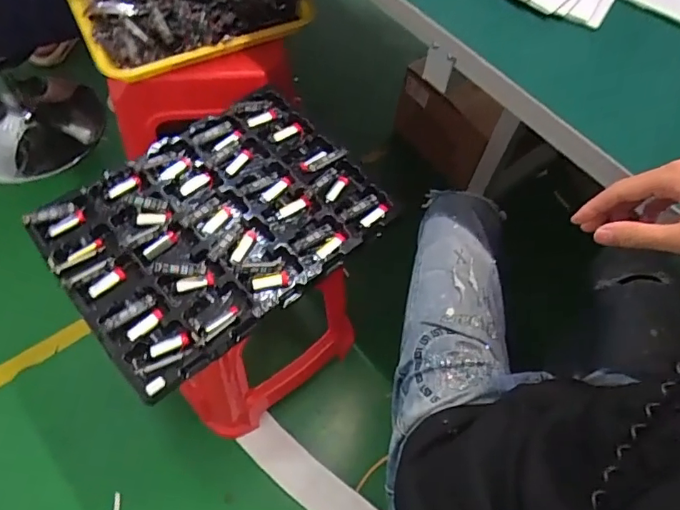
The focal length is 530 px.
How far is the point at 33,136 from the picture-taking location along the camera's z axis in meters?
1.43

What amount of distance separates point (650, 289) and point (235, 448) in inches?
30.92

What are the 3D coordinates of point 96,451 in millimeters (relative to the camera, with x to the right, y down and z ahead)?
(-472, 380, 1029)

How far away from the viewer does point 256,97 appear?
2.856 ft

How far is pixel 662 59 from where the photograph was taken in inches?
23.59

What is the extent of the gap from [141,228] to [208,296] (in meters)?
0.15

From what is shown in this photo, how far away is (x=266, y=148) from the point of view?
829 mm

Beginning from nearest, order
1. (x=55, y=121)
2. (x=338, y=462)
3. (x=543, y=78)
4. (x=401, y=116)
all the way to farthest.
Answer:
(x=543, y=78) → (x=338, y=462) → (x=401, y=116) → (x=55, y=121)

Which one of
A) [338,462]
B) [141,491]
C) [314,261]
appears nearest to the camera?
[314,261]

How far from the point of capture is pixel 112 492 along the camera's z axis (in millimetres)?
1010

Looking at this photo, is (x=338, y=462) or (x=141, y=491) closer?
(x=141, y=491)

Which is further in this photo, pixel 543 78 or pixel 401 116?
pixel 401 116

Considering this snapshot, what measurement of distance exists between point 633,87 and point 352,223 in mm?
385

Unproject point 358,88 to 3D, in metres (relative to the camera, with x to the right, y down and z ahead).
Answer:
(0.049, -0.433, 1.377)

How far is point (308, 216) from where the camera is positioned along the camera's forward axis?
0.77 meters

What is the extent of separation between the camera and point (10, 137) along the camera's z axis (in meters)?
1.37

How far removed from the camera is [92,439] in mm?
1032

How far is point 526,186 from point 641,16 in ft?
2.84

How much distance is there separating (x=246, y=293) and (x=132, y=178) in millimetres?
252

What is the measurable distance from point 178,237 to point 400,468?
423mm

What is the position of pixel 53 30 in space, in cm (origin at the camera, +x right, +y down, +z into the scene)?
(-60.0, -47.1, 111.2)

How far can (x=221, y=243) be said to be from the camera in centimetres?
71.8

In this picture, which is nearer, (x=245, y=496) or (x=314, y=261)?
(x=314, y=261)
